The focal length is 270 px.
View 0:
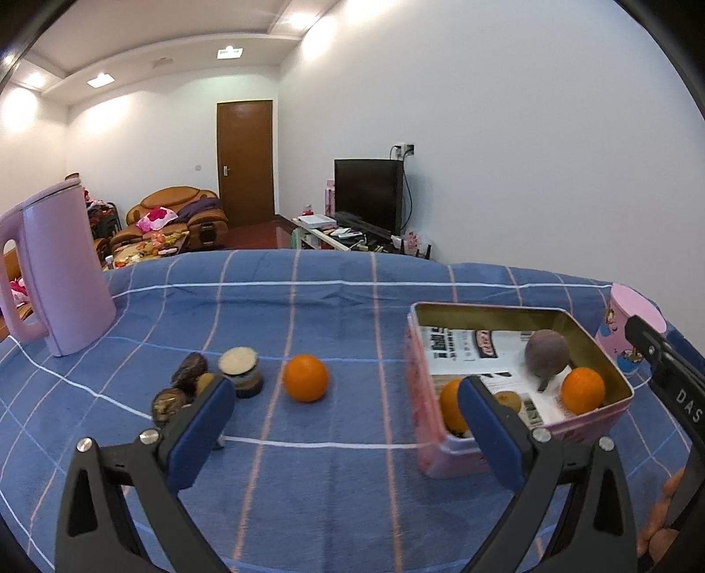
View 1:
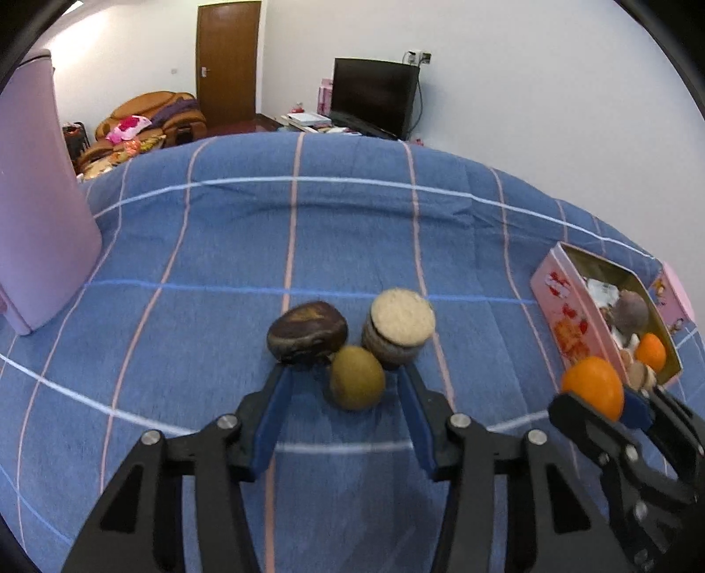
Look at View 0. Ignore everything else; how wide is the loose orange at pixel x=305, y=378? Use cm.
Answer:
Best guess: 3.6 centimetres.
